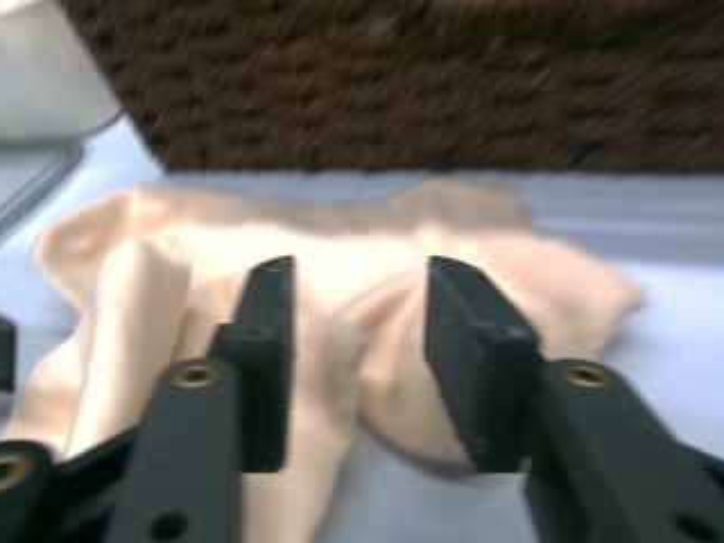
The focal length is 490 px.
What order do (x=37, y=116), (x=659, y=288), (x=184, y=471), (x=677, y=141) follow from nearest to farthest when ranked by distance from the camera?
(x=184, y=471)
(x=659, y=288)
(x=677, y=141)
(x=37, y=116)

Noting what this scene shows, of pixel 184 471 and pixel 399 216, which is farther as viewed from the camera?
pixel 399 216

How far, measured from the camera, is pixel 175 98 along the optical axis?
8.01 inches

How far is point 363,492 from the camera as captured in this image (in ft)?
0.36

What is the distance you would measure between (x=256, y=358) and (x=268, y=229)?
0.385 ft

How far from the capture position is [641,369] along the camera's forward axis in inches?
4.76

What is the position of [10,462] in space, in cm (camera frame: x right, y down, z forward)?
(-4.0, 2.2, 5.2)

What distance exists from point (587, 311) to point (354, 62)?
110mm

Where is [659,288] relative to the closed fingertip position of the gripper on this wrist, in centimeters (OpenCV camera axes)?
(7.9, -0.2, 2.3)

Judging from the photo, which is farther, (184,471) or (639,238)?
(639,238)

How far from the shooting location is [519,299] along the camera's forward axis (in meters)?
0.13

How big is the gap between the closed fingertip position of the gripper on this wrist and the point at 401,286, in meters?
0.01

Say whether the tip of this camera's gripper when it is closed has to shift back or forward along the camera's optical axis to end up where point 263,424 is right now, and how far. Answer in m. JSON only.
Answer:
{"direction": "back", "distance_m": 0.041}

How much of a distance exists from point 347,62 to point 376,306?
0.10 m

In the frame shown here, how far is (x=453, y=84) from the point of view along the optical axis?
0.549 feet

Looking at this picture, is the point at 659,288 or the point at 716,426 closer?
the point at 716,426

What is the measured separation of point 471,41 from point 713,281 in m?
0.10

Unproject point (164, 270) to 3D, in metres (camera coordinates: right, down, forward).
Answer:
(-0.048, 0.000, 0.116)

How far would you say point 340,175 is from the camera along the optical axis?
20.3 cm

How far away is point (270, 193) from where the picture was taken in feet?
0.67

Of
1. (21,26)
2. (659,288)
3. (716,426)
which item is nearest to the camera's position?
(716,426)

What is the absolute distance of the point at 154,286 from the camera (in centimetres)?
11.1

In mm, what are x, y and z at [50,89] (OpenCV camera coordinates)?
(-176, -103, 262)

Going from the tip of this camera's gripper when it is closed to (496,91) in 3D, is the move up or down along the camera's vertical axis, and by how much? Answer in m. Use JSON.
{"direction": "up", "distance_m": 0.065}

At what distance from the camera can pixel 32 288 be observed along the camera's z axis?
0.19 meters

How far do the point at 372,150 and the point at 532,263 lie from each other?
8.1cm

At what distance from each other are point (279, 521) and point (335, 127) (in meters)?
0.14
